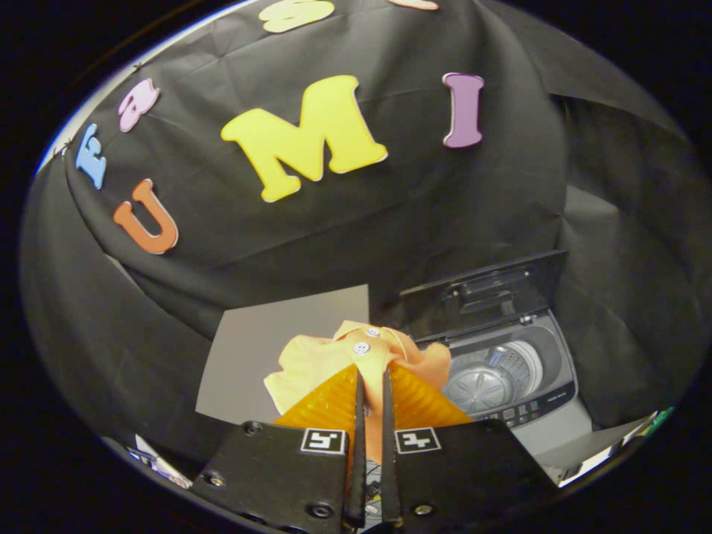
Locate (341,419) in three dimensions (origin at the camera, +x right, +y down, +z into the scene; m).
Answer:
(-0.008, 0.073, 0.081)

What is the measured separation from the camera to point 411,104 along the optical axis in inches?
16.66

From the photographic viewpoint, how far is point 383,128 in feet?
1.56

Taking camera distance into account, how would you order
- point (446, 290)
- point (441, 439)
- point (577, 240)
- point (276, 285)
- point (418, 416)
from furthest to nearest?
point (276, 285) > point (577, 240) > point (446, 290) > point (418, 416) > point (441, 439)

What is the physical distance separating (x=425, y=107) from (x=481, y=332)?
64.6cm

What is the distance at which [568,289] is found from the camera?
60.5 centimetres

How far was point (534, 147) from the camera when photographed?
0.47 m

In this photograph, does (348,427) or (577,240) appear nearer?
(348,427)

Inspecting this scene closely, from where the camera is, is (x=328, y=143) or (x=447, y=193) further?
(x=447, y=193)

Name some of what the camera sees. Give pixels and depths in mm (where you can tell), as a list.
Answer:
- grey table [251,357]: 382 mm
- washing machine [515,370]: 460 mm
- soft yellow-orange buttoned shirt [347,357]

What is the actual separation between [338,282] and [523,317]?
66.5 centimetres

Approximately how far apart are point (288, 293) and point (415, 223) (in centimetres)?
57.4

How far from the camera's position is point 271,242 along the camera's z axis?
0.72 meters

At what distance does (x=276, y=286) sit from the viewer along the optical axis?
0.89 metres

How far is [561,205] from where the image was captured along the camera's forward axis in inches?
21.25

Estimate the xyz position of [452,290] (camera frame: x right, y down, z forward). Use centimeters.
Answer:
(17.1, 4.8, 40.2)

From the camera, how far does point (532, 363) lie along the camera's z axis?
1.454 feet

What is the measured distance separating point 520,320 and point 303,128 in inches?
28.88
